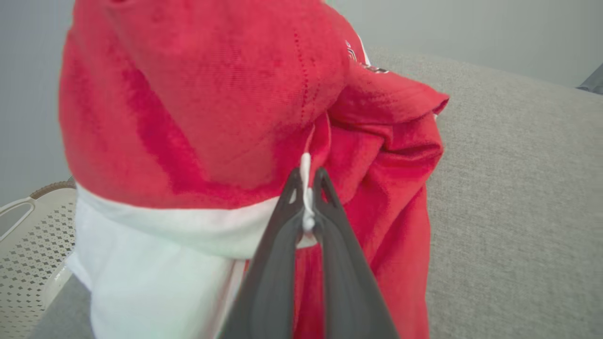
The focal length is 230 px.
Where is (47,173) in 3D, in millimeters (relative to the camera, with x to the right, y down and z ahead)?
(-499, 24, 429)

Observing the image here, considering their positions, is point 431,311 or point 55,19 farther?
point 55,19

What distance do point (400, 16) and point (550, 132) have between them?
1.406ft

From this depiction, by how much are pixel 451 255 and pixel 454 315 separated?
30 millimetres

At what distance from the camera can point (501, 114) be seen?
0.191 meters

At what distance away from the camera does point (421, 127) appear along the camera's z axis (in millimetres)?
137

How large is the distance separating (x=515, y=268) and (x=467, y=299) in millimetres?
35

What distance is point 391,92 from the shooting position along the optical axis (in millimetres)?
120

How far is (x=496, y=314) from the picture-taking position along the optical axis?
109 millimetres

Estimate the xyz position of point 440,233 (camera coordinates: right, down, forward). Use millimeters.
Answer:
(81, 42, 133)

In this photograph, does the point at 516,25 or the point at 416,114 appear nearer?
the point at 416,114

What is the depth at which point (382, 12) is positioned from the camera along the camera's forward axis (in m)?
0.499

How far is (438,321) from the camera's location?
0.109 meters

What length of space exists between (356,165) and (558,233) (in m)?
0.127

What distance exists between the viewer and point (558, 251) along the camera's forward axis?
0.403 feet

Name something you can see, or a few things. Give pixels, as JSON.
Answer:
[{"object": "garment", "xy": [212, 94]}, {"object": "white perforated basket", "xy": [28, 236]}]

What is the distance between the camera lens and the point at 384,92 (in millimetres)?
118

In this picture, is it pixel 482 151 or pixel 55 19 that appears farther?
pixel 55 19
